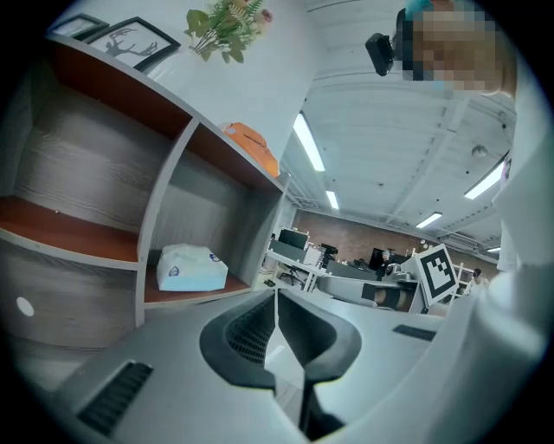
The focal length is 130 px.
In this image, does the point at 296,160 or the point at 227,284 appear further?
the point at 296,160

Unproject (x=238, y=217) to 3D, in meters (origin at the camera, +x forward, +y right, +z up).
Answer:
(0.401, -0.124, 0.017)

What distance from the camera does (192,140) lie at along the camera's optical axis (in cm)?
18.9

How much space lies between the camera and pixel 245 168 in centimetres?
26.4

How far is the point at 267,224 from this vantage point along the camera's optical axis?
0.346 meters

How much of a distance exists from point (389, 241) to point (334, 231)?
2.049m

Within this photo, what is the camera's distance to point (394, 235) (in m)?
3.741

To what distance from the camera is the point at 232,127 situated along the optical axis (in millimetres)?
215

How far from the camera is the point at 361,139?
1.670 meters

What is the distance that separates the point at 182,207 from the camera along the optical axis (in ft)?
0.848

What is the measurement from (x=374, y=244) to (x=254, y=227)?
509.5 centimetres

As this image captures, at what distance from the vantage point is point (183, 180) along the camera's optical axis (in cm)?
24.6

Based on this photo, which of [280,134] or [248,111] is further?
[280,134]

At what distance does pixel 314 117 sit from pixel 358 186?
83.70 inches

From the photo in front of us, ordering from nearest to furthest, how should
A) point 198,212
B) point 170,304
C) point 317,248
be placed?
point 170,304 < point 198,212 < point 317,248

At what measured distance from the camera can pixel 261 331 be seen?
8.2 centimetres

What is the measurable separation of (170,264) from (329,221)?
508.3 centimetres

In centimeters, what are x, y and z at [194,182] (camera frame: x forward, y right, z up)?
(26.8, -19.5, 9.4)

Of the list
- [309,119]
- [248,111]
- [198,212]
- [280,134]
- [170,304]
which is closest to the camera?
[170,304]

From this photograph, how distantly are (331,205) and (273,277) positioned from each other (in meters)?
2.896

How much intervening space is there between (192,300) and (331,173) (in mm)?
3399

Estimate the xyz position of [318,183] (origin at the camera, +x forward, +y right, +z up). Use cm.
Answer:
(359.5, 119.0, 113.2)

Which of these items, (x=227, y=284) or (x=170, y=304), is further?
(x=227, y=284)
